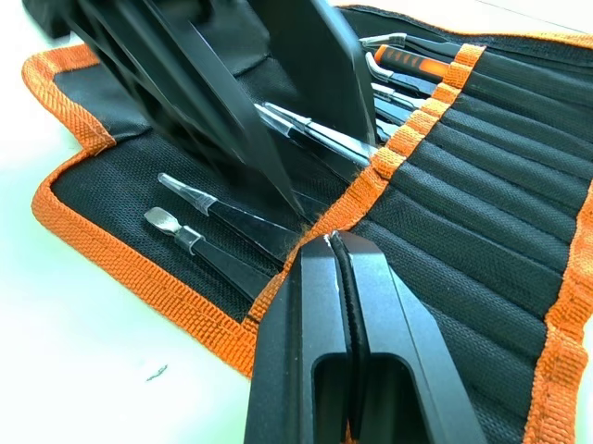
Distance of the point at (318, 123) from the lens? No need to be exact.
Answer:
About 0.15 metres
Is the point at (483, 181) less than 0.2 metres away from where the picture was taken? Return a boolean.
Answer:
True
